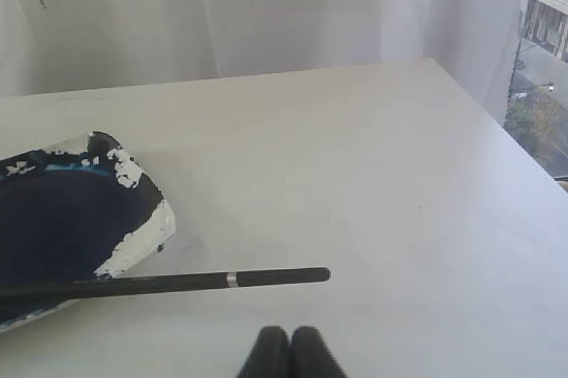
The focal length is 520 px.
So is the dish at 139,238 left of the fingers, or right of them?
left
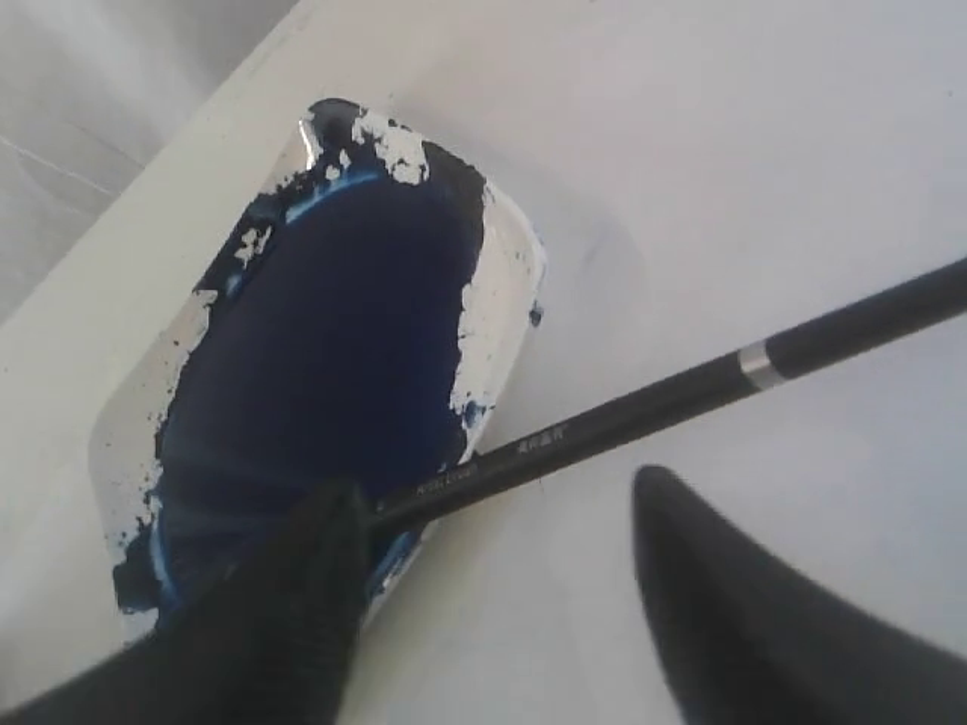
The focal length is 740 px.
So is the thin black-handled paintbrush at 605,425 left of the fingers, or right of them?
right
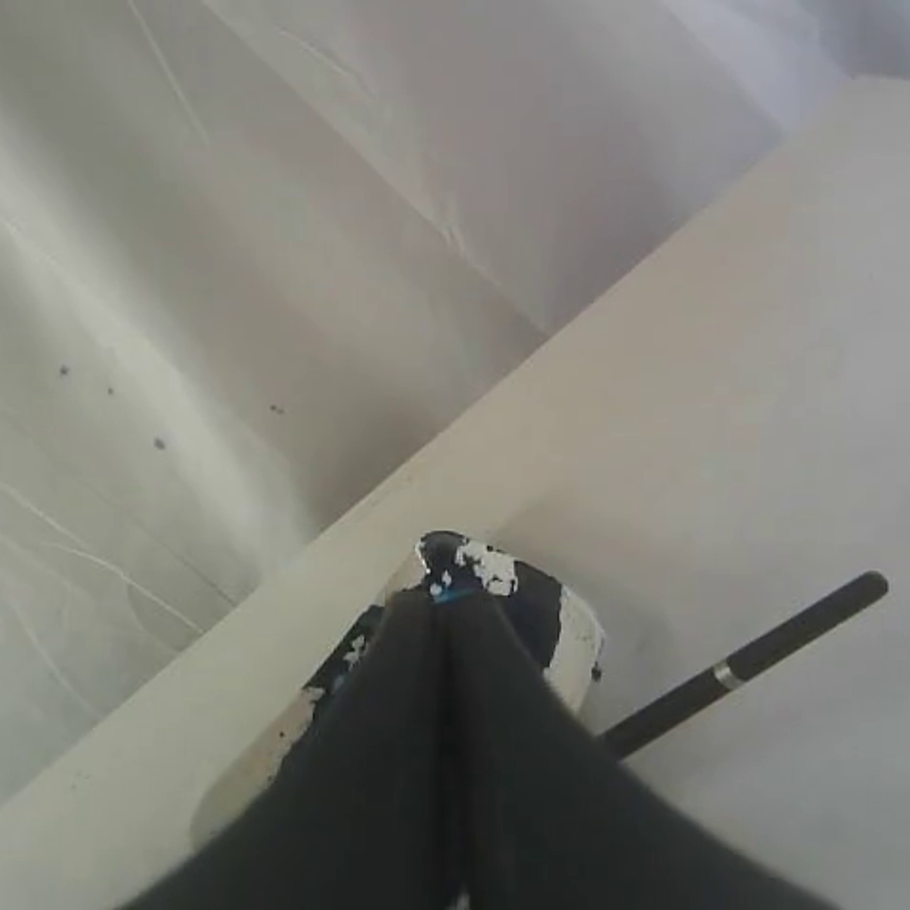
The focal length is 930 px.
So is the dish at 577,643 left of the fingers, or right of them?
right
